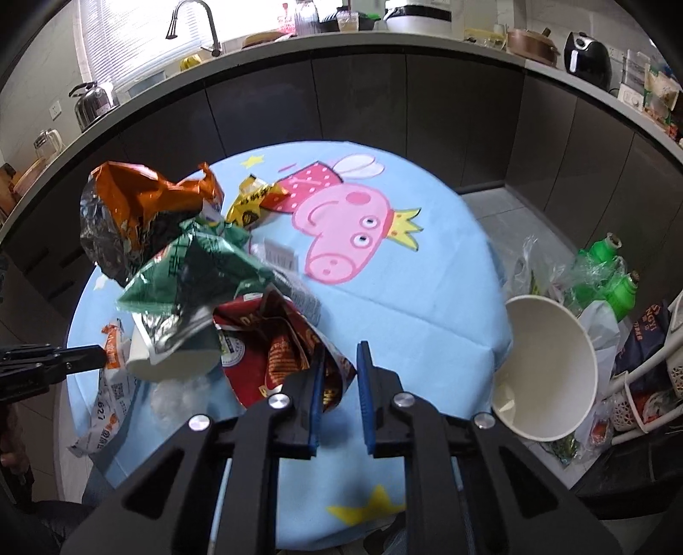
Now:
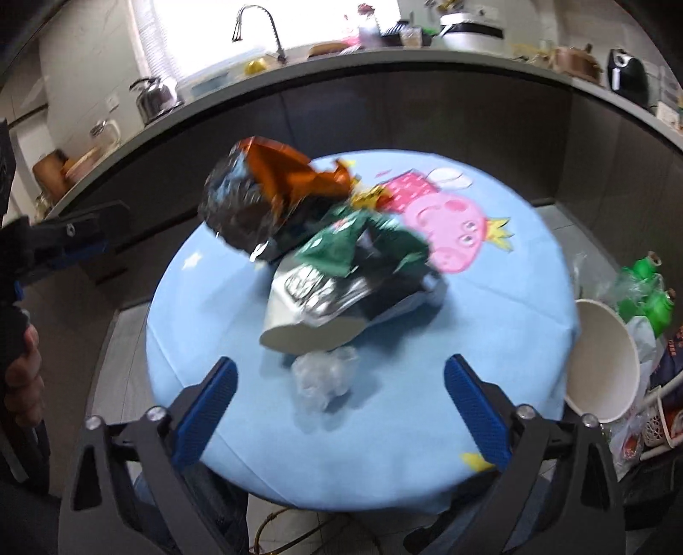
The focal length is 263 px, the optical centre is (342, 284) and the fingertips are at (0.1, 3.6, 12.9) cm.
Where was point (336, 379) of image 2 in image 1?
[188, 409]
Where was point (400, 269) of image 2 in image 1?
[237, 296]
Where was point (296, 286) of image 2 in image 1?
[147, 319]
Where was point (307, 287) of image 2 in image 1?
[154, 320]
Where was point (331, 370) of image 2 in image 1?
[183, 400]
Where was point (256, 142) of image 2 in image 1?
[110, 163]
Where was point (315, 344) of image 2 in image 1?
[175, 375]
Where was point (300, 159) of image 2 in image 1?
[152, 176]
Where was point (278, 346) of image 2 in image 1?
[142, 376]
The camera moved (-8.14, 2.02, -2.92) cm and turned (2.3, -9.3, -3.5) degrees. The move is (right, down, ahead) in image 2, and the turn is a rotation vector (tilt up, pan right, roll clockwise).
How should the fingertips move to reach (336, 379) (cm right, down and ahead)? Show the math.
Same point in image 1: (188, 409)
Lens distortion: too large to triangulate
Estimated depth ≈ 19.5 cm
Right of the camera ≈ -0.5 cm
Down from the camera ≈ 7.4 cm
From the fingertips = (right, down, depth) − fingertips = (-0.5, 7.4, 19.5) − (0.1, 3.6, 12.9) = (-0.6, 3.8, 6.6) cm
Between the fingers? no
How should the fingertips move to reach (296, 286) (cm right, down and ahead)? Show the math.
Same point in image 1: (147, 319)
Lens distortion: too large to triangulate
Estimated depth ≈ 20.4 cm
Right of the camera = (x − centre x) × depth / focal length = (296 − 342) × 20.4 / 263 = -3.6 cm
Down from the camera = (y − centre y) × depth / focal length = (286 − 284) × 20.4 / 263 = 0.2 cm
From the fingertips = (right, down, depth) − fingertips = (-3.6, 0.2, 20.4) − (0.1, 3.6, 12.9) = (-3.7, -3.4, 7.5) cm
Between the fingers? no
